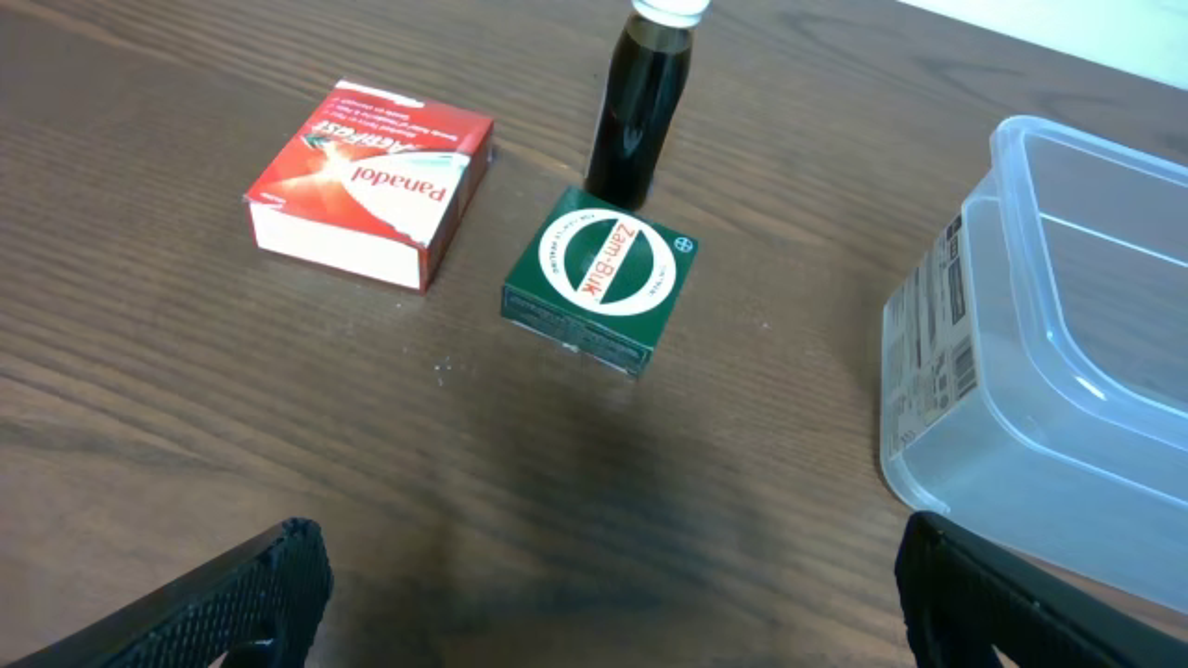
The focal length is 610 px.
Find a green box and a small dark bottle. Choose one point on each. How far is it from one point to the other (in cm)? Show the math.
Green box: pixel (596, 279), depth ≈ 23.6 cm
Small dark bottle: pixel (650, 64), depth ≈ 23.6 cm
Difference in the image plane ≈ 8.7 cm
Depth difference = 23.6 − 23.6 = 0.0 cm
Straight-line distance = √(difference in the image plane² + depth difference²) = √(8.7² + 0.0²) = 8.7 cm
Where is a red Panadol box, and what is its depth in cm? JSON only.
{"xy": [361, 193], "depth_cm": 23.4}
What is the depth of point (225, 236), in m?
0.245
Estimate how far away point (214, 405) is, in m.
0.204
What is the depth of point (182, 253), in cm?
23.6
